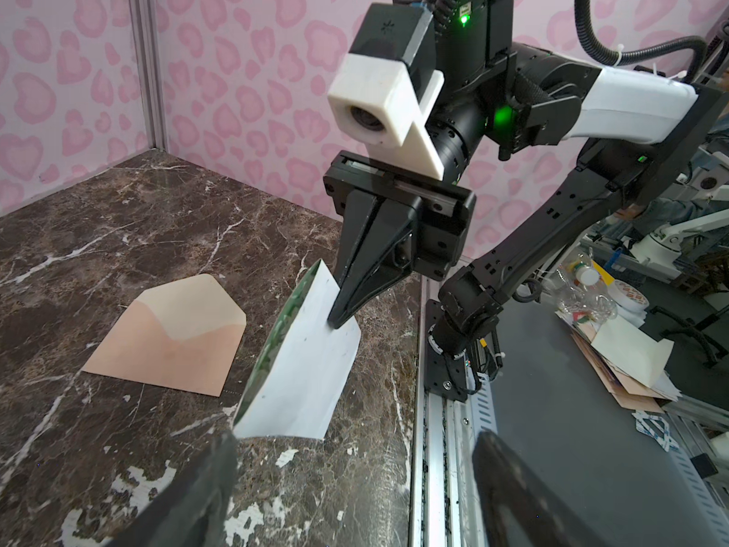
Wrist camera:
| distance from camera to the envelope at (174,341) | 0.412 m |
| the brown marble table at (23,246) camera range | 0.440 m |
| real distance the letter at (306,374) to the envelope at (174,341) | 0.337 m |
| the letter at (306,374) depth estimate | 0.168 m |
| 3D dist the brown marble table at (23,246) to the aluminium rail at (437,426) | 0.665 m |
